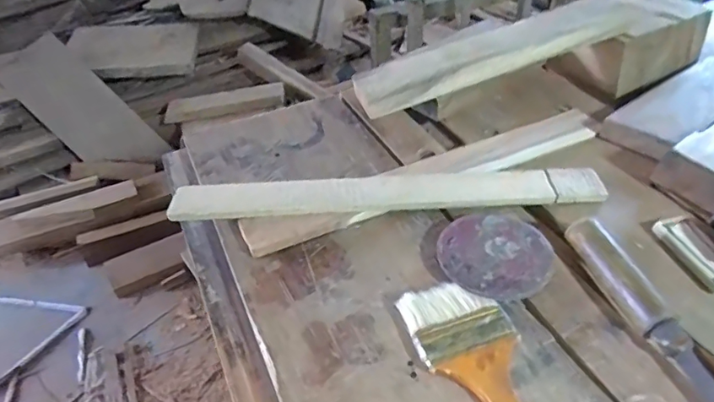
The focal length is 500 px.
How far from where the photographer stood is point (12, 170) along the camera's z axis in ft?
5.952

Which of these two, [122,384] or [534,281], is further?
[122,384]

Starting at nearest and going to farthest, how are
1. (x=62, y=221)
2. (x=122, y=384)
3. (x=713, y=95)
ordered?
(x=713, y=95)
(x=122, y=384)
(x=62, y=221)

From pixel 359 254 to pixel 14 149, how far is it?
1.917m

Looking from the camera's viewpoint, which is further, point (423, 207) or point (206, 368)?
point (206, 368)

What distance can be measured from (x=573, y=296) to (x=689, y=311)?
8.6cm

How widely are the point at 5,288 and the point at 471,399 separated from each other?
1783mm

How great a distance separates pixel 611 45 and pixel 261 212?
1.537 feet

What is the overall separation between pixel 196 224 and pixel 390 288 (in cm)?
21.0

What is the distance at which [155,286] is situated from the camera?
1598 mm

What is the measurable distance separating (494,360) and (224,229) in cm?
26.6

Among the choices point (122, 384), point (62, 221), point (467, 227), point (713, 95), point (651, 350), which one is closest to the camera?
point (651, 350)

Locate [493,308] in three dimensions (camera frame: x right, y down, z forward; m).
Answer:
(0.105, 0.083, 0.386)

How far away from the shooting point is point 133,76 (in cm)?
199.0

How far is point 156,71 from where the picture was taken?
6.550ft

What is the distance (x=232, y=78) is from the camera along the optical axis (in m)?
2.226

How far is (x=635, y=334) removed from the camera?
1.224 ft

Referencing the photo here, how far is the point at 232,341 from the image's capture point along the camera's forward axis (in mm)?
406

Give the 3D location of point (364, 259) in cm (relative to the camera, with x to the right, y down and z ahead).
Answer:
(0.6, 5.2, 44.6)

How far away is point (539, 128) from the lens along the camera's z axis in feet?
1.874

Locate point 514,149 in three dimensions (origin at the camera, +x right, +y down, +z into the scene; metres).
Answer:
(0.170, -0.055, 0.542)

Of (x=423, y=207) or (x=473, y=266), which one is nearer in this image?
(x=473, y=266)

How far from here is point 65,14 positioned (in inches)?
89.02
